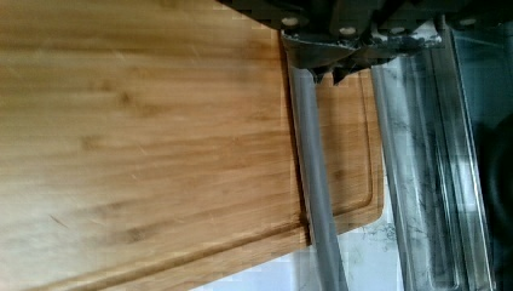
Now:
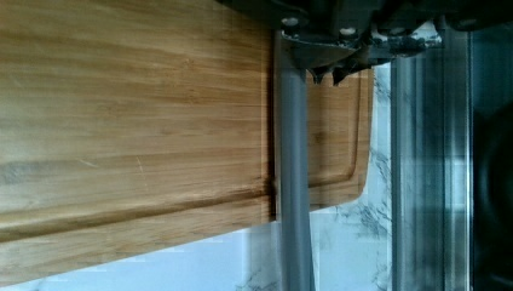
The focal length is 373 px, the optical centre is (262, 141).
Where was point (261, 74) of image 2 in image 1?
[286, 136]
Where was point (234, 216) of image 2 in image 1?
[279, 245]
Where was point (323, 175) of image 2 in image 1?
[346, 203]
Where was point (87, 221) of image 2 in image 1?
[183, 259]
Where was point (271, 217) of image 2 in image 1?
[308, 242]
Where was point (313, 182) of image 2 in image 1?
[338, 210]
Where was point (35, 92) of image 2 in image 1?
[145, 181]
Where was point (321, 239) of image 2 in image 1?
[352, 255]
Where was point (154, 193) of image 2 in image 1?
[222, 235]
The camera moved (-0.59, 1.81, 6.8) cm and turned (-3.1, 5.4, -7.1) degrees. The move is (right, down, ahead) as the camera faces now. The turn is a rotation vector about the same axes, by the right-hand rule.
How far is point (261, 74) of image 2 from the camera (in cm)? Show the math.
In image 1: (286, 136)
Lens distortion: small
With the camera's turn undone = (286, 136) rotated by (3.1, -5.4, 7.1) degrees = (253, 117)
Disparity in y = 117 - 74 = 43 px
Pixels from centre = 117 - 141 = -24 px
Depth = (focal length · move down - pixels from centre · move ahead) / disparity = (373 · 1.81 - (-24) · 6.8) / 43 = (675.13 - (-163.2)) / 43 = 838.33 / 43 = 19.5 cm
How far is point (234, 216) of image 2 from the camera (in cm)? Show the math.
In image 1: (279, 245)
Lens distortion: small
With the camera's turn undone = (279, 245) rotated by (3.1, -5.4, 7.1) degrees = (232, 223)
Disparity in y = 223 - 216 = 7 px, too small to triangulate
Estimated depth ≈ 18.5 cm
